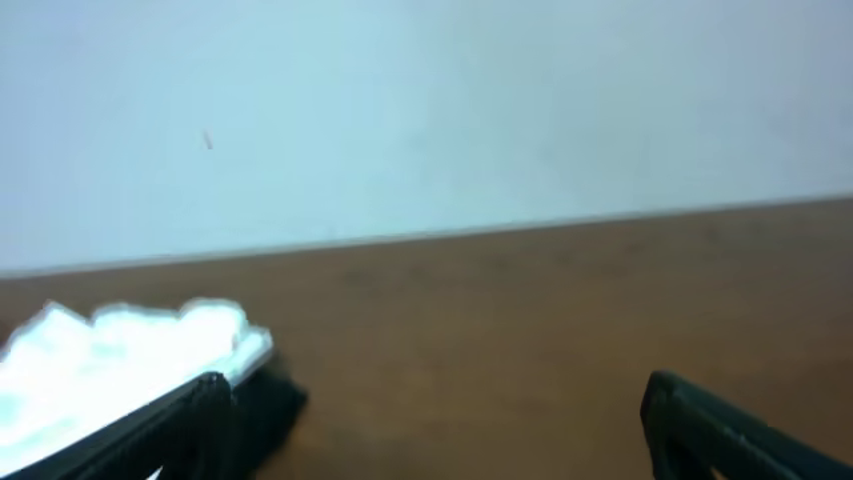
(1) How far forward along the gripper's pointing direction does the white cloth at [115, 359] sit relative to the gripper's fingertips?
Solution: 6.9 inches
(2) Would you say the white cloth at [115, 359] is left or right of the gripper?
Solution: Left
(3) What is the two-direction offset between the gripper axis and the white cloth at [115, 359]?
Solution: Left by 9.2 inches and down by 5.7 inches
